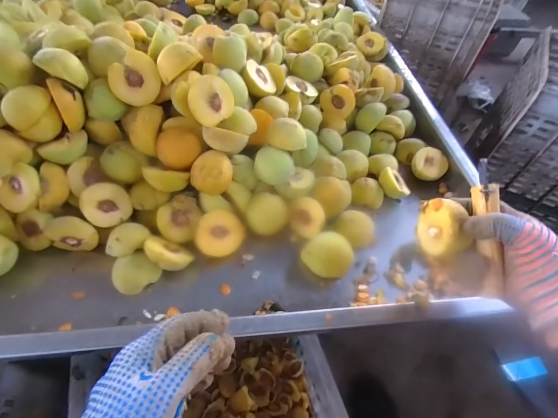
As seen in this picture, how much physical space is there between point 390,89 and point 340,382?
65.1 centimetres

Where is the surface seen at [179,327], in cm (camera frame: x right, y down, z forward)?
(-8.2, 9.8, 25.9)

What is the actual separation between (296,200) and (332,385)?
0.277 meters

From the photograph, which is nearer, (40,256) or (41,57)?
(41,57)

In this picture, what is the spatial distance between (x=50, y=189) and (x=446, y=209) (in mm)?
471

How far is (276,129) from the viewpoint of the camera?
1.432 ft

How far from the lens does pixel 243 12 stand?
0.908 metres

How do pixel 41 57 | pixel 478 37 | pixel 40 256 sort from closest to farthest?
pixel 41 57, pixel 40 256, pixel 478 37

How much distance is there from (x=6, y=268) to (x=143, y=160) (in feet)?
0.703

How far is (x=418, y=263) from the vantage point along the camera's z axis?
45.4 centimetres

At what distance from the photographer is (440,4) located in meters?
0.803

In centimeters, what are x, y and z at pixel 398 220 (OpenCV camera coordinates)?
(19.8, 1.8, 51.7)

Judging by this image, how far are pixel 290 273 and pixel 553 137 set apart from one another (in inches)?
23.55

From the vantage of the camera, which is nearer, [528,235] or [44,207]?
[528,235]

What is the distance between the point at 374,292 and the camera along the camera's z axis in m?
0.418

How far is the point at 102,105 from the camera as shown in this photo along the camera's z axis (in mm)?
418

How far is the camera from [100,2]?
68.9cm

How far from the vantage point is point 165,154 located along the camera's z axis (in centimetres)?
42.0

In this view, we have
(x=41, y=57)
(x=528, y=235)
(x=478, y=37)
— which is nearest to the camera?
(x=528, y=235)

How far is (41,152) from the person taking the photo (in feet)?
1.305

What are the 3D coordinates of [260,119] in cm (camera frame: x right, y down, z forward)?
(-2.7, -13.5, 47.2)

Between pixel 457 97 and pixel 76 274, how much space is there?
162.1cm
